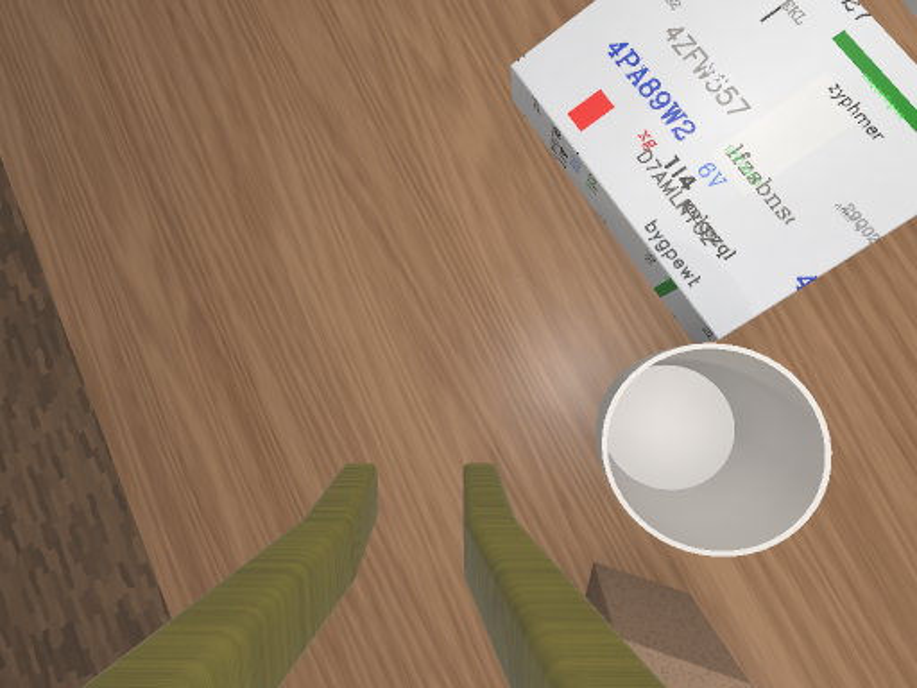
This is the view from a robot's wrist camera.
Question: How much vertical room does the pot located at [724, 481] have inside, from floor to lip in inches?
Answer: 3

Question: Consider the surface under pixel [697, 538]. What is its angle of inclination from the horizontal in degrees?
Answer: 88

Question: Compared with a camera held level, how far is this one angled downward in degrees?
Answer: 80

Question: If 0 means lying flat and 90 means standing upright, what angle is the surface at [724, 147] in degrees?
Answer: 0

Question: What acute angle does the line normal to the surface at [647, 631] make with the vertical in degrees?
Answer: 90

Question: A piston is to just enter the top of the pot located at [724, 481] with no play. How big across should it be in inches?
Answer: 4

